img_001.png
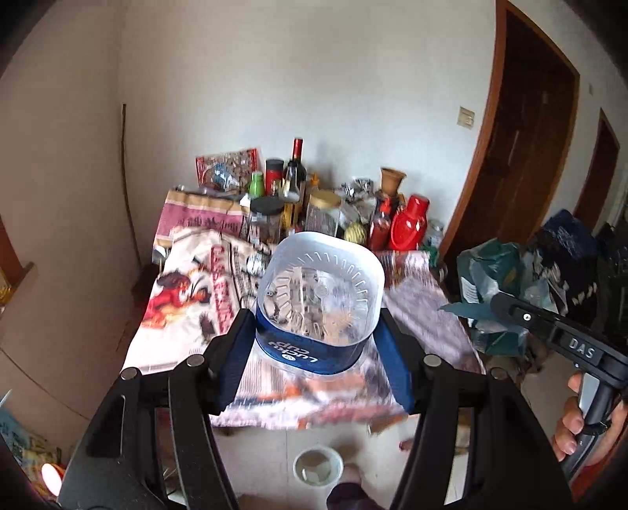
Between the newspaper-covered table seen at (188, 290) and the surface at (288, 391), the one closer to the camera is the surface at (288, 391).
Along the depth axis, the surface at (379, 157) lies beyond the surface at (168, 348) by 0.481 meters.
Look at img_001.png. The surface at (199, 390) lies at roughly 0.061 meters from the camera.
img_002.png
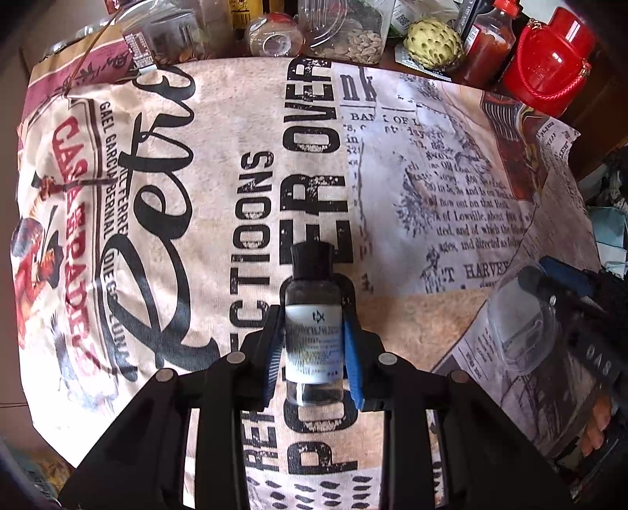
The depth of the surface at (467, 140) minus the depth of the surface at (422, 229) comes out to 0.026 meters.
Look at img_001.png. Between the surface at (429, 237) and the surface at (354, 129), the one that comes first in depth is the surface at (354, 129).
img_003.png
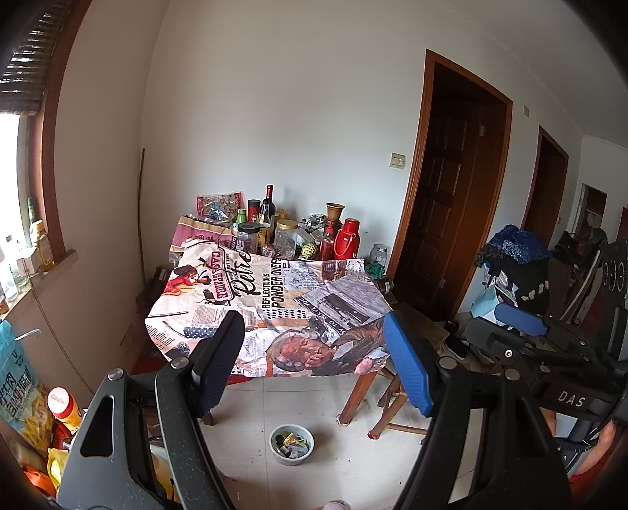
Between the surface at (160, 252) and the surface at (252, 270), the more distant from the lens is the surface at (160, 252).
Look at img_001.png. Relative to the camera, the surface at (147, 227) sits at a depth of 0.925 meters.
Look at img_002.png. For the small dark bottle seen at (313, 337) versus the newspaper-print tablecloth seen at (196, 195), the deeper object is the newspaper-print tablecloth.
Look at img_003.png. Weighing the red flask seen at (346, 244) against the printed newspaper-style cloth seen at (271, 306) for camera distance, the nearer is the printed newspaper-style cloth.
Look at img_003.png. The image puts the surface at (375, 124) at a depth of 1.125 meters.
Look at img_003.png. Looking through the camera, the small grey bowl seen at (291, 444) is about 0.776 meters away.
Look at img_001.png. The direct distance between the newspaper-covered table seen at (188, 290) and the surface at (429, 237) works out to 0.993 meters.
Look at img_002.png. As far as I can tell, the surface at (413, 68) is 0.197 meters from the camera.
